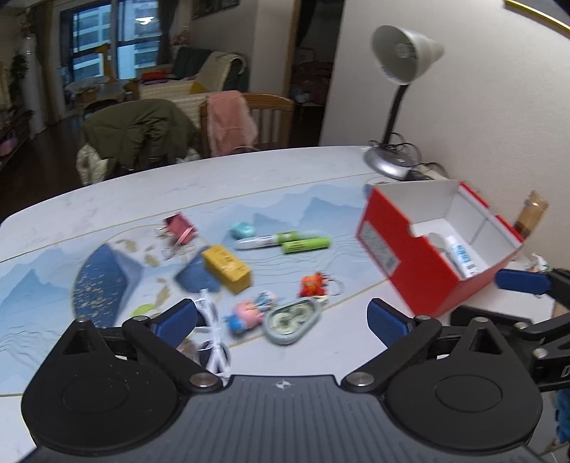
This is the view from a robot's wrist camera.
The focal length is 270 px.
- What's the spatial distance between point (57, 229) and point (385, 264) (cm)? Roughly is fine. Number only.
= 63
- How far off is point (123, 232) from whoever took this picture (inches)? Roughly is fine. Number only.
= 17
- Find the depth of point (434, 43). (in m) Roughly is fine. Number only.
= 0.40
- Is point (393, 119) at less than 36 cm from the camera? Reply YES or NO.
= NO
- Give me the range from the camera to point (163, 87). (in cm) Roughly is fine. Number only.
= 201
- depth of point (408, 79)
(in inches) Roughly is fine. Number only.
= 18
